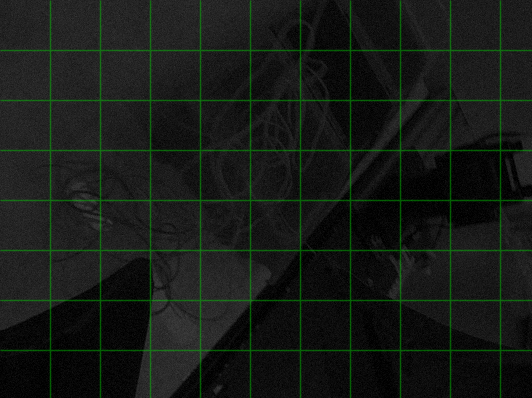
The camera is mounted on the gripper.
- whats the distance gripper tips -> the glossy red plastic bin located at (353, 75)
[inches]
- 14.3 inches.
